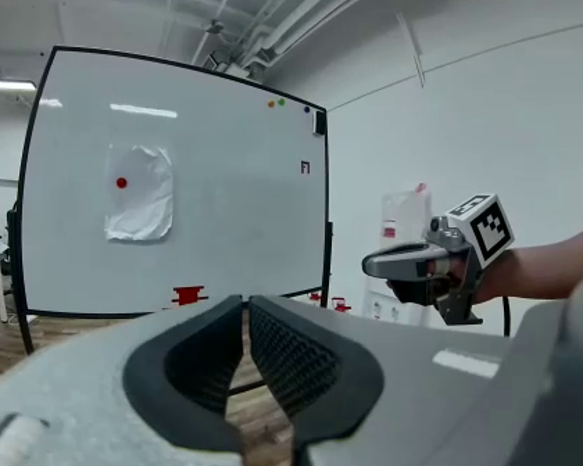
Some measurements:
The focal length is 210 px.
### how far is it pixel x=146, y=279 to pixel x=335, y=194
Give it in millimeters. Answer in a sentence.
Measured in 3D, the distance from pixel x=146, y=279 to pixel x=335, y=194 is 1545 millimeters.

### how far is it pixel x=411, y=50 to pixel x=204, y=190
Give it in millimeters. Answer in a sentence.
Measured in 3D, the distance from pixel x=411, y=50 to pixel x=204, y=190 is 1750 millimeters.

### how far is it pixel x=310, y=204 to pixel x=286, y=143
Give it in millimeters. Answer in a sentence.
Measured in 3D, the distance from pixel x=310, y=204 to pixel x=286, y=143 is 293 millimeters.

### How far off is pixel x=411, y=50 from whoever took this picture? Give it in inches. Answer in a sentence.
In camera coordinates, pixel x=411, y=50 has a depth of 44.6 inches.

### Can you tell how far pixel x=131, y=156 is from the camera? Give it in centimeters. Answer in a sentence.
Looking through the camera, pixel x=131, y=156 is about 49.0 centimeters away.

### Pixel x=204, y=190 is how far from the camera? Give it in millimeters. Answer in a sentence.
In camera coordinates, pixel x=204, y=190 has a depth of 656 millimeters.

